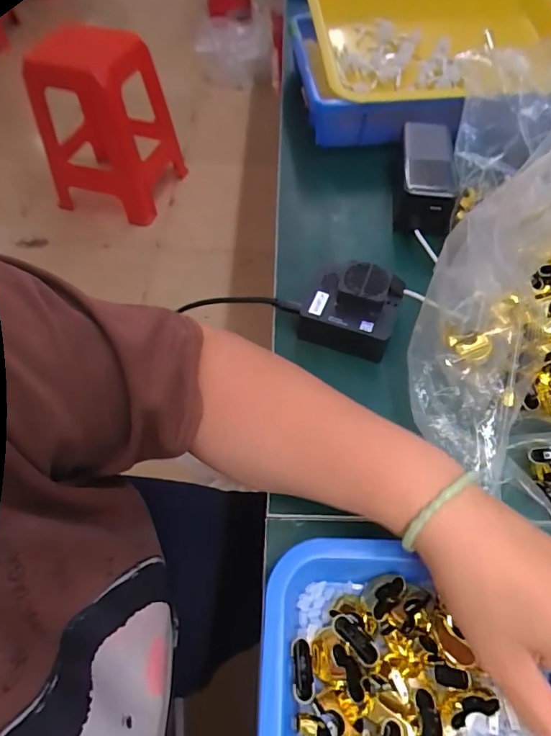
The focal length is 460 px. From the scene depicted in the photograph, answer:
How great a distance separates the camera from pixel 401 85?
539mm

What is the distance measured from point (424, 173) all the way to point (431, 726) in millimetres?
467

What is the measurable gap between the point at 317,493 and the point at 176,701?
430 mm

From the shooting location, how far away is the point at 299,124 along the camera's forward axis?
0.59 meters

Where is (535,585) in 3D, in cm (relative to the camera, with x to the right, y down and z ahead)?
(11.8, 9.8, 20.6)

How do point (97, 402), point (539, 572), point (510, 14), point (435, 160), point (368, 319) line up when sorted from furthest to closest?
point (510, 14) > point (435, 160) > point (368, 319) > point (97, 402) > point (539, 572)

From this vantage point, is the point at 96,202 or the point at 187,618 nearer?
the point at 187,618

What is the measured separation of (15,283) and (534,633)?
0.969ft

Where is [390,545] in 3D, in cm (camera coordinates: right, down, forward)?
(7.2, 11.1, 28.5)

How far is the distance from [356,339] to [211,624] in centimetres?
42.2

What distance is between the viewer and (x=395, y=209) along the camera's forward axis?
0.47m

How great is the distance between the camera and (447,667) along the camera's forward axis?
251 mm

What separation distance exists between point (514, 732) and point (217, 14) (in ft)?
9.46

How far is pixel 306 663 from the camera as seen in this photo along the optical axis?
10.18 inches

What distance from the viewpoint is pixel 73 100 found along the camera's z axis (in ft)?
5.16

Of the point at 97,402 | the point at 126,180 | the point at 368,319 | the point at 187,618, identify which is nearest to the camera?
the point at 97,402

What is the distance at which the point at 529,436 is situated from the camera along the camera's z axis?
335 mm

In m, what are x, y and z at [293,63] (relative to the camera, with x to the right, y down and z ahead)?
(0.026, -0.437, 0.655)

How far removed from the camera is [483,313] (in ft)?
1.24

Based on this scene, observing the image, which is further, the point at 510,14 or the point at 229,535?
the point at 510,14

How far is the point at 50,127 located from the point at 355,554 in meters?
1.65

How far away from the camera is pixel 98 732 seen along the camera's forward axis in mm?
241

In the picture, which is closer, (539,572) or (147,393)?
(539,572)
